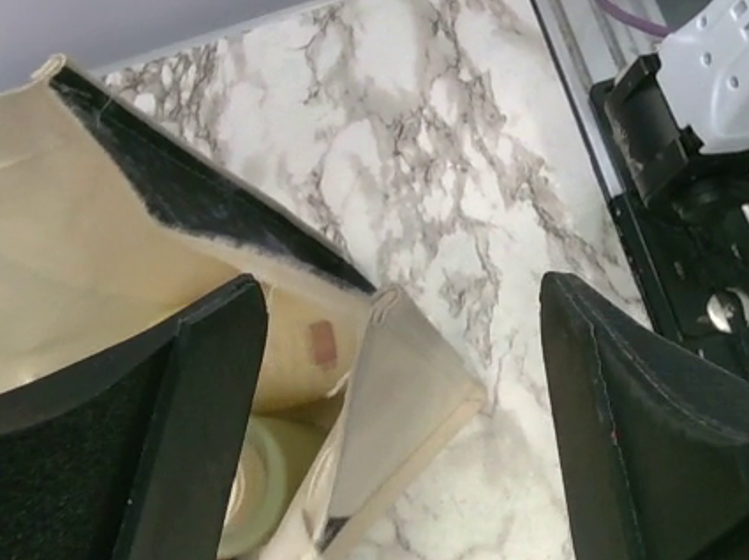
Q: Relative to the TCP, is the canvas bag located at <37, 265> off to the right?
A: No.
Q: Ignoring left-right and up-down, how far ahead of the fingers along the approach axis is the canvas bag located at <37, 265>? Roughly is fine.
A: The forward offset of the canvas bag located at <37, 265> from the gripper's fingertips along the gripper's axis is 4 inches.
